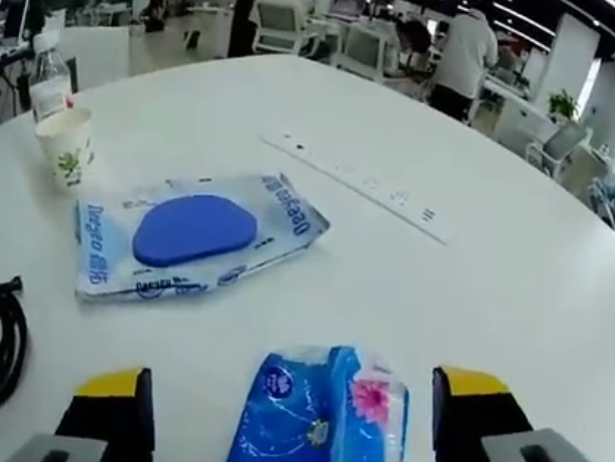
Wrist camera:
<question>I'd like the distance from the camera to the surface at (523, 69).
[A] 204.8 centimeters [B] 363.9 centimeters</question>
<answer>B</answer>
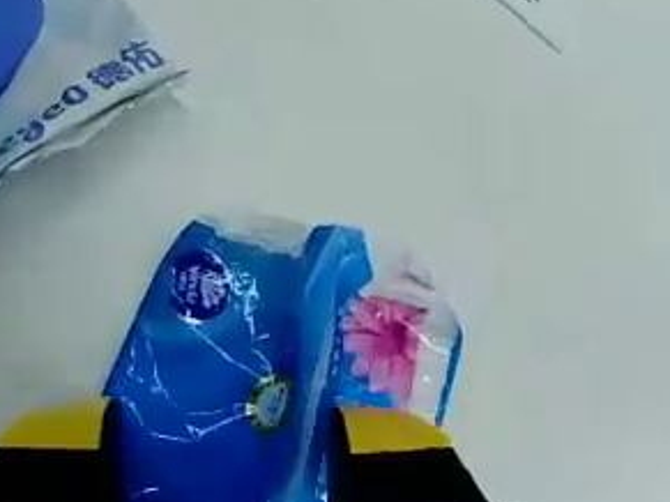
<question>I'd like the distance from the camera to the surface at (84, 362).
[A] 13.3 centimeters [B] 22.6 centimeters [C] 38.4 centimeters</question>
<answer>A</answer>
